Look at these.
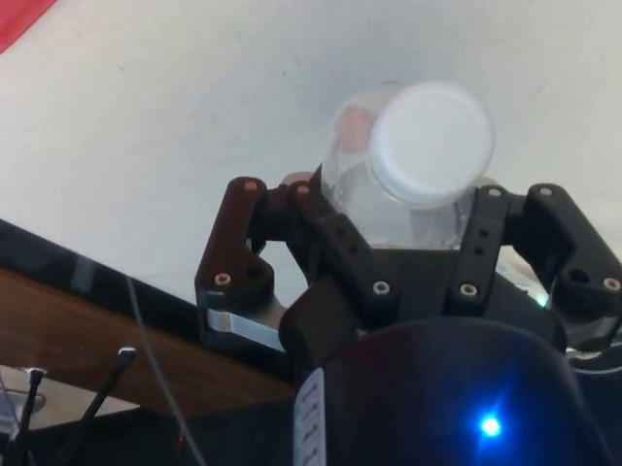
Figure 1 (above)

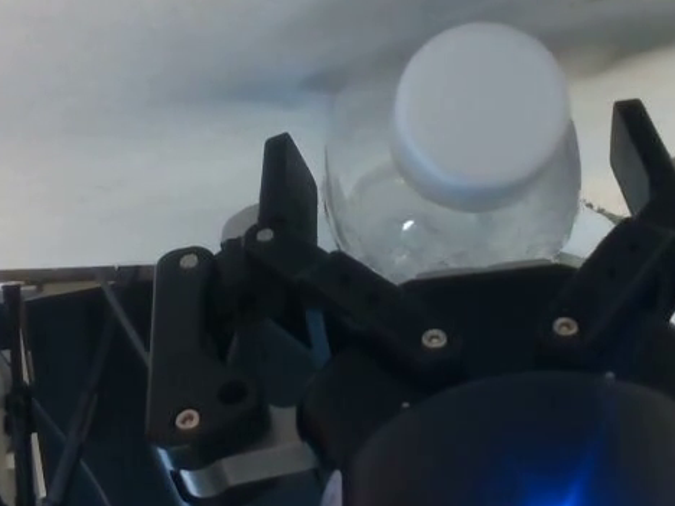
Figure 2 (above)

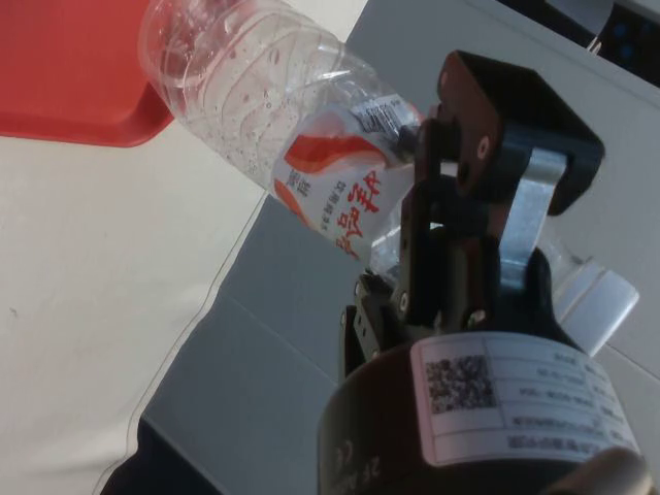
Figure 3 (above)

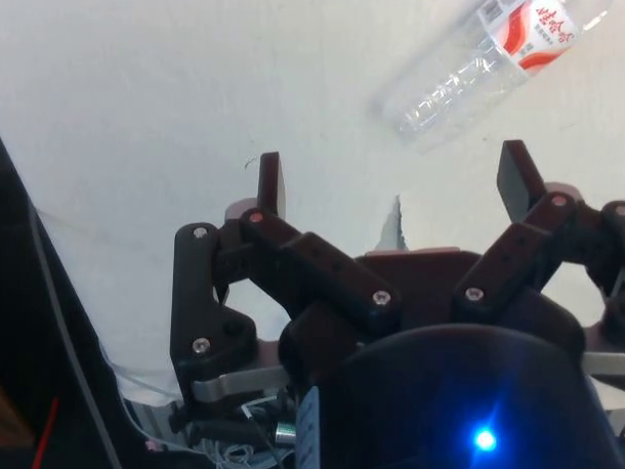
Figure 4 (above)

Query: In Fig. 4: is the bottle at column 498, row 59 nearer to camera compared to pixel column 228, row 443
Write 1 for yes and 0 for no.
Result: 1
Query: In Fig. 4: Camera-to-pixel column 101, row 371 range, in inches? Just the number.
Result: 39.5
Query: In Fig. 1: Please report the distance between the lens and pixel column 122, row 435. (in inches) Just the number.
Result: 61.9
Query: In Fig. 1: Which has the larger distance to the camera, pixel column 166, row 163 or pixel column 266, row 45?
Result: pixel column 166, row 163
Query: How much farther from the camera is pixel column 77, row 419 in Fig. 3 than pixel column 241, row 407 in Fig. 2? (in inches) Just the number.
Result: 20.1
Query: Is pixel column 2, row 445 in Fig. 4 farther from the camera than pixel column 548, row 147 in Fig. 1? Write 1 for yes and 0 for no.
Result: 1
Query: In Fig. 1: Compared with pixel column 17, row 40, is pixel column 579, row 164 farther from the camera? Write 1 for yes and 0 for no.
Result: 1
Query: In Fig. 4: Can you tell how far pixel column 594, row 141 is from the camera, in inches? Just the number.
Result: 23.2
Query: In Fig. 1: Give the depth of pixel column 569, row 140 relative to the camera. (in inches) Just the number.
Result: 20.2
